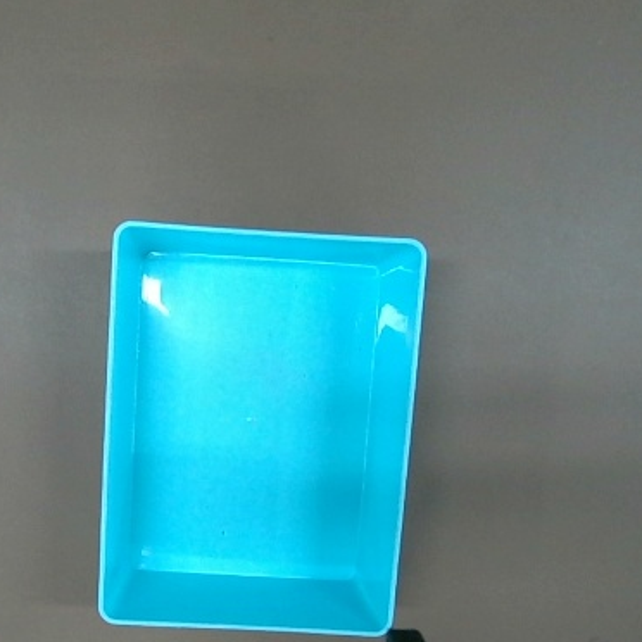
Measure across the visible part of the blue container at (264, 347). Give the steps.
Actual size ~ 24.6 cm
Edges: (106, 422), (408, 436)
Size in the image = sqrt((408 - 106)**2 + (436 - 422)**2) = 302 px
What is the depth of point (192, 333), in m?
0.618
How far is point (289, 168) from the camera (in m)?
0.603
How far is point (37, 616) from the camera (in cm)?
64.8
